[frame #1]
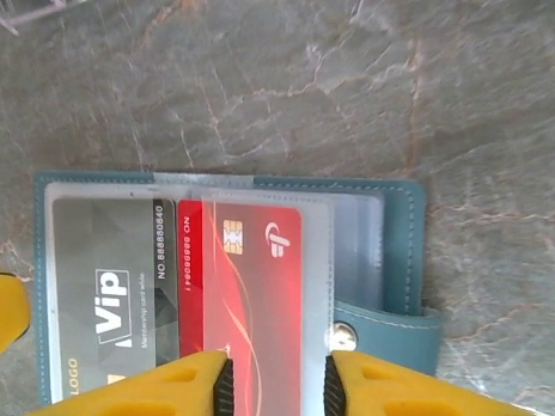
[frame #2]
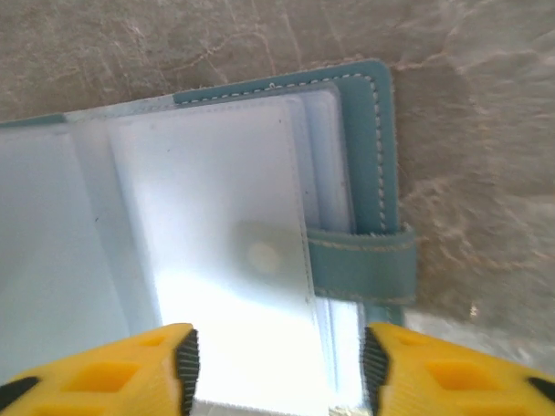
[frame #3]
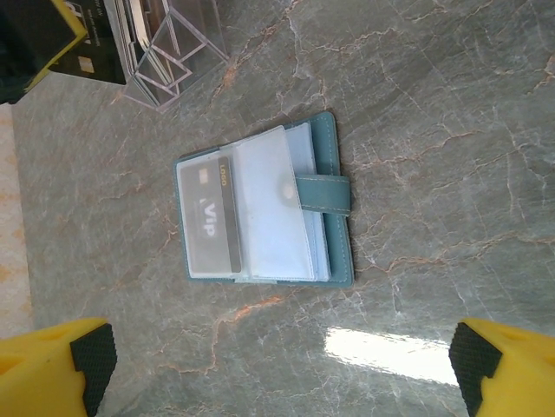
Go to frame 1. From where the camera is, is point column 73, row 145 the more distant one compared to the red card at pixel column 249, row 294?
yes
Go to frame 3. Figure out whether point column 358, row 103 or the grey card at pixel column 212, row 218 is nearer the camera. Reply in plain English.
The closer one is point column 358, row 103.
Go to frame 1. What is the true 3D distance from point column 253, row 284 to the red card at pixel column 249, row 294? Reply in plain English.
Straight line: 0.004 meters.
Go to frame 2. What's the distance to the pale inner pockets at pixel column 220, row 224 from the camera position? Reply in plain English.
The camera is 0.101 meters from the pale inner pockets at pixel column 220, row 224.
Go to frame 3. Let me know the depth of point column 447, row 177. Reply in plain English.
Estimated at 0.166 meters.
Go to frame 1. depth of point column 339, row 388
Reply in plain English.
It's roughly 0.077 meters from the lens.
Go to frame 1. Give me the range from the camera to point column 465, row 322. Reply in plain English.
0.150 meters, roughly.
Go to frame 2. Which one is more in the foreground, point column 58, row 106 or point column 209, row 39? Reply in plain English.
The nearer one is point column 209, row 39.
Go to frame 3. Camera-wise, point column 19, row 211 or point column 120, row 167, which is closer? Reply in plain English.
Point column 120, row 167, by the look of it.
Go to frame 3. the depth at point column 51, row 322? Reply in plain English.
About 0.533 meters.
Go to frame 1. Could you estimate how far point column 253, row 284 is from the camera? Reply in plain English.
I'd estimate 0.150 meters.
